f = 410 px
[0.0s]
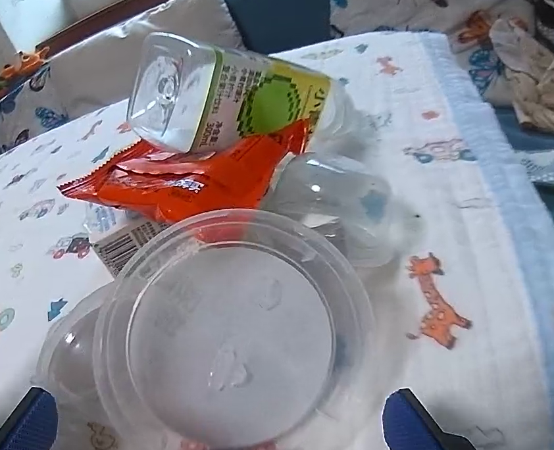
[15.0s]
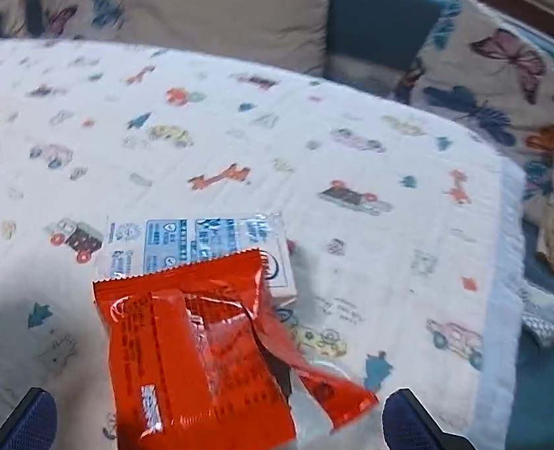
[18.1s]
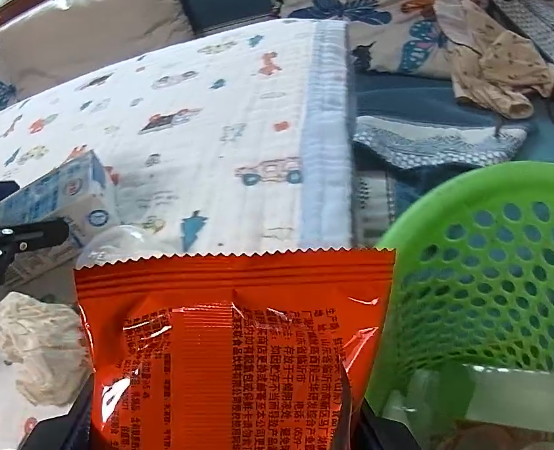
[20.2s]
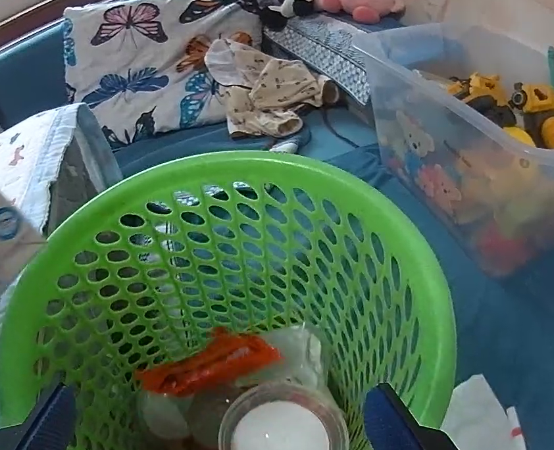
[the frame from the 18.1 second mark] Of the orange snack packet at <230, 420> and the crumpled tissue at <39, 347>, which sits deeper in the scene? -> crumpled tissue
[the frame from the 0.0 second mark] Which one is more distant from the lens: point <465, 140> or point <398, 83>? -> point <398, 83>
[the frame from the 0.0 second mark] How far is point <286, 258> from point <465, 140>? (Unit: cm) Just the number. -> 18.4
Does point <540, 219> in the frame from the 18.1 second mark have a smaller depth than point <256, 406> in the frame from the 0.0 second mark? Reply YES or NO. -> NO
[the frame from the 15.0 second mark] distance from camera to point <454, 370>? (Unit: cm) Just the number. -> 23.1
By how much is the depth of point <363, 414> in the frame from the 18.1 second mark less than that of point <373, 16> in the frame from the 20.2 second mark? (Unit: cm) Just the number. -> 82.0
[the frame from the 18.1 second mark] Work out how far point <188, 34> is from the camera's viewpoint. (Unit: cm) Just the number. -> 107.0
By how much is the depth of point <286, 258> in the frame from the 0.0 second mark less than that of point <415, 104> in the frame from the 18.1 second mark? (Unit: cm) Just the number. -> 66.5
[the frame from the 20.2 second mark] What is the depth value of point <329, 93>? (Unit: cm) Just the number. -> 95.7
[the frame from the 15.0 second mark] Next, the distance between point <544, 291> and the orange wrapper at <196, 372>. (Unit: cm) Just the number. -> 79.3
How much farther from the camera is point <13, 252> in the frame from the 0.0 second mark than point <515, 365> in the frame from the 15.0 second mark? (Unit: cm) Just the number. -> 8.0
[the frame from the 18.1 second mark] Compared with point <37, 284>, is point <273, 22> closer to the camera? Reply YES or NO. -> NO
